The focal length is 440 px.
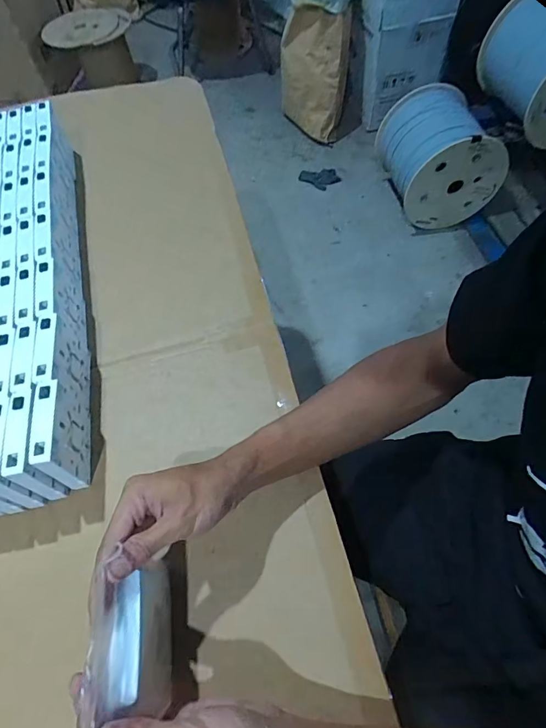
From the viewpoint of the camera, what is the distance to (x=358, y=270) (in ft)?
5.071

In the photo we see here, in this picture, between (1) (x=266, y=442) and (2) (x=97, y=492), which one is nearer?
(1) (x=266, y=442)

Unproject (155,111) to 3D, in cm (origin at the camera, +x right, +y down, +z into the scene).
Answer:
(-23.5, -50.4, 87.5)

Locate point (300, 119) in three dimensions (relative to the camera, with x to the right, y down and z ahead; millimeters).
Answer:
(119, -1072, 1920)

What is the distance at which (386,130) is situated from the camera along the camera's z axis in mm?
1606

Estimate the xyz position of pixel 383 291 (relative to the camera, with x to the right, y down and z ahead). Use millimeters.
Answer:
(373, -244, 1484)

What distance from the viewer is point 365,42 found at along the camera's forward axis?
1791 mm

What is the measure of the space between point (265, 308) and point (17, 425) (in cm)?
29.8

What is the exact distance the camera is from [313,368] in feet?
4.352

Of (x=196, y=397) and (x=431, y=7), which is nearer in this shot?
(x=196, y=397)

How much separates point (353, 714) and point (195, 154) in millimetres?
972

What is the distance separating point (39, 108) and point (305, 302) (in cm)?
94.9

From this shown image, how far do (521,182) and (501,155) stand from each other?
0.379 meters

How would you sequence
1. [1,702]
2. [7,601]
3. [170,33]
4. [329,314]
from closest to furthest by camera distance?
1. [1,702]
2. [7,601]
3. [329,314]
4. [170,33]

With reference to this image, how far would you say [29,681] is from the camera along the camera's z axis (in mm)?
384

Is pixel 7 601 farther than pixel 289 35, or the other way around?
pixel 289 35

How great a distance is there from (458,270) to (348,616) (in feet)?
4.492

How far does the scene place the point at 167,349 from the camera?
21.57 inches

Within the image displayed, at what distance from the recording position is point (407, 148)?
149.3 cm

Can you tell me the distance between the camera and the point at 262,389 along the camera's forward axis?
1.653 ft

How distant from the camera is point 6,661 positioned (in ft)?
1.285

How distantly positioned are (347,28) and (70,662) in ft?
6.950

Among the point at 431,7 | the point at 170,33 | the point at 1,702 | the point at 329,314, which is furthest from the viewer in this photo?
the point at 170,33
